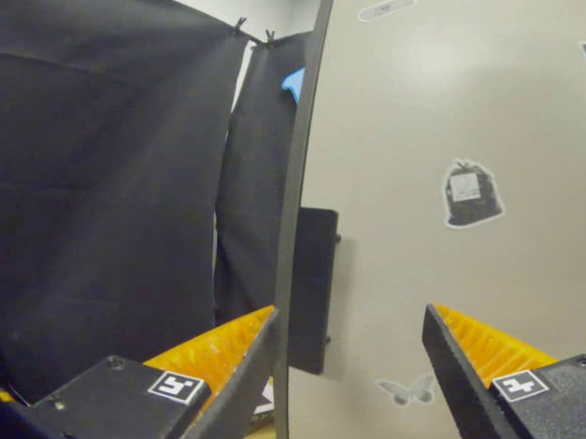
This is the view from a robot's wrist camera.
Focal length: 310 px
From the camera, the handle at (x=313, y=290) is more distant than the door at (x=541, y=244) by seven centimetres.
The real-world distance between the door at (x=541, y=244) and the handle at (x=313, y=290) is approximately sixteen centimetres.
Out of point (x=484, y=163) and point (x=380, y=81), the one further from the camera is point (x=380, y=81).
